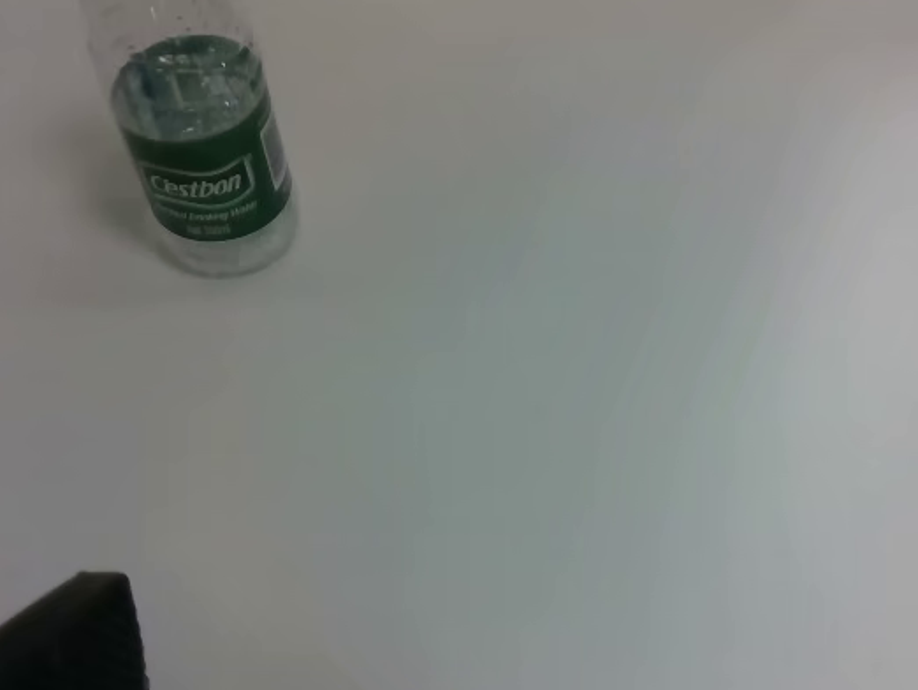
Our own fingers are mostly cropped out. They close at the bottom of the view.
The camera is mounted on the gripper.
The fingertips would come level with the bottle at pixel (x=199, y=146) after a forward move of 11.4 inches.
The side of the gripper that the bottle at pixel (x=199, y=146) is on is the left.
